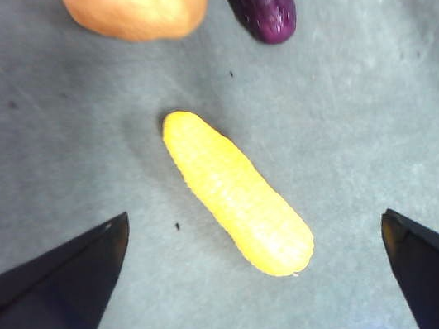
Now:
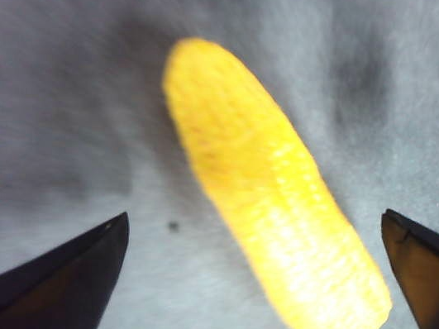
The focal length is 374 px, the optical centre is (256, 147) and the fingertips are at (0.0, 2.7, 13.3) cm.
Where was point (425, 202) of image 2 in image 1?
[325, 190]
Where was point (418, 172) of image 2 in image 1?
[315, 172]
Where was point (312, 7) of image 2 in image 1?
[231, 90]
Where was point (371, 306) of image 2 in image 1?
[301, 237]
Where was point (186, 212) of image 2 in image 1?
[183, 215]
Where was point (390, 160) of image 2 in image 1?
[297, 167]
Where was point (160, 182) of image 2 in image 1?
[165, 199]
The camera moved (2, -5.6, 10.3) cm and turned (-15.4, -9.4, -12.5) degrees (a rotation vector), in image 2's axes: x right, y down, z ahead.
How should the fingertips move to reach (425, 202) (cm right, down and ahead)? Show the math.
Match in image 1: (325, 190)
Lens distortion: small
Corrected for the turn = (325, 190) rotated by (15.4, 9.4, 12.5) degrees = (390, 111)
Parallax in y = 111 - 202 = -91 px
Pixels from centre = 111 - 147 = -36 px
Depth = (focal length * move down - pixels from centre * move ahead) / parallax = (374 * (-5.6) - (-36) * 10.3) / (-91) = (-2094.4 - (-370.8)) / (-91) = -1723.6 / (-91) = 18.9 cm
Right of the camera ≈ 8.4 cm
Down from the camera ≈ 2.7 cm
From the fingertips = (right, down, depth) - fingertips = (8.4, 2.7, 18.9) - (0.0, 2.7, 13.3) = (8.4, 0.0, 5.6) cm
Between the fingers? no
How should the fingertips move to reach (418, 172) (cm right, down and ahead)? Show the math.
Match in image 1: (315, 172)
Lens distortion: small
Corrected for the turn = (315, 172) rotated by (15.4, 9.4, 12.5) degrees = (385, 90)
Parallax in y = 90 - 172 = -82 px
Pixels from centre = 90 - 147 = -57 px
Depth = (focal length * move down - pixels from centre * move ahead) / parallax = (374 * (-5.6) - (-57) * 10.3) / (-82) = (-2094.4 - (-587.1)) / (-82) = -1507.3 / (-82) = 18.4 cm
Right of the camera = (x - centre x) * depth / focal length = (418 - 256) * 18.4 / 374 = 8.0 cm
Down from the camera = (y - centre y) * depth / focal length = (172 - 147) * 18.4 / 374 = 1.2 cm
From the fingertips = (right, down, depth) - fingertips = (8.0, 1.2, 18.4) - (0.0, 2.7, 13.3) = (8.0, -1.5, 5.1) cm
Between the fingers? no
